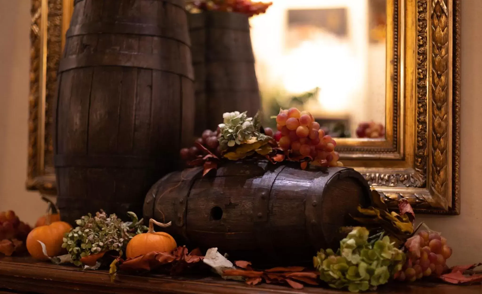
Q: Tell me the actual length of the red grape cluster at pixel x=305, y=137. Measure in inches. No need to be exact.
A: approx. 5 inches
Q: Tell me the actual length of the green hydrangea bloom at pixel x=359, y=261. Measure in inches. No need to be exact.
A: approx. 5 inches
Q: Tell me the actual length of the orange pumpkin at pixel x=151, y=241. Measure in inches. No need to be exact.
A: approx. 3 inches
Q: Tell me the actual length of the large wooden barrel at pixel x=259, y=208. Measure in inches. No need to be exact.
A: approx. 14 inches
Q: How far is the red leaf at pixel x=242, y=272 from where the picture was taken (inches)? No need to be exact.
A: approx. 43 inches
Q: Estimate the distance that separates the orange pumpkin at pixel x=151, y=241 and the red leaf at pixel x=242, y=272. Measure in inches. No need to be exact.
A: approx. 6 inches
